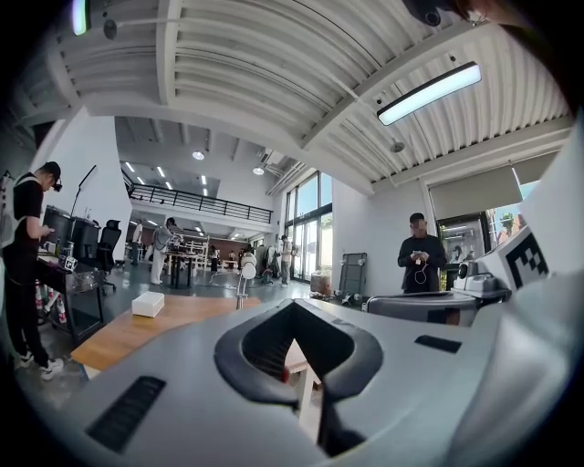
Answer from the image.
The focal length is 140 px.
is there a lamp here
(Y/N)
Y
